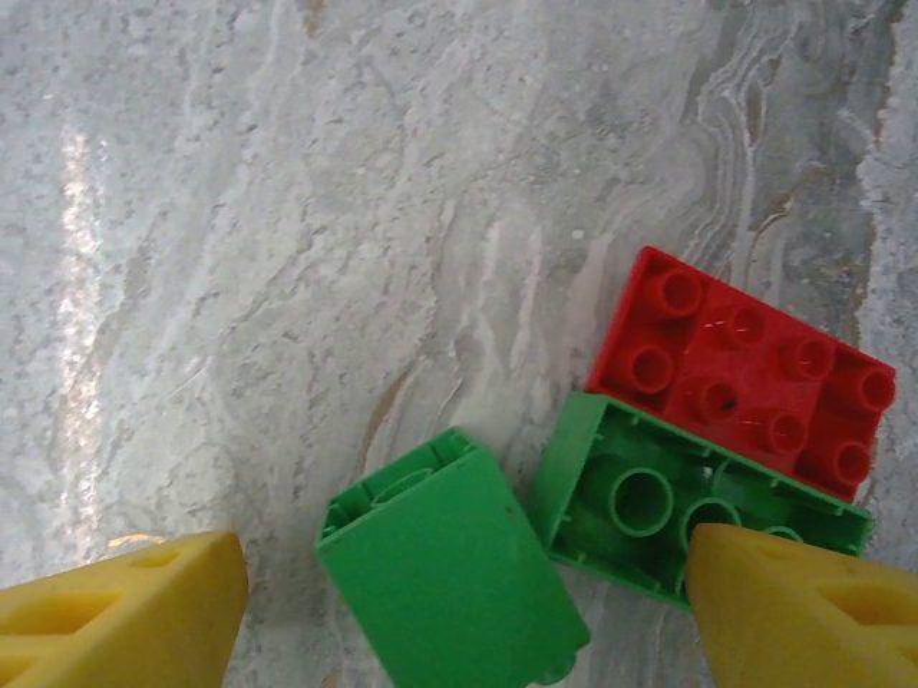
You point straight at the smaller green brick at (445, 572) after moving 0.4 cm to the left and 0.1 cm down.
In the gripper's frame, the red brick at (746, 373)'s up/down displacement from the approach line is 1.8 cm up.
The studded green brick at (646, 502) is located 3.9 cm from the end effector's fingertips.
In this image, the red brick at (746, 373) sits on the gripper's right.
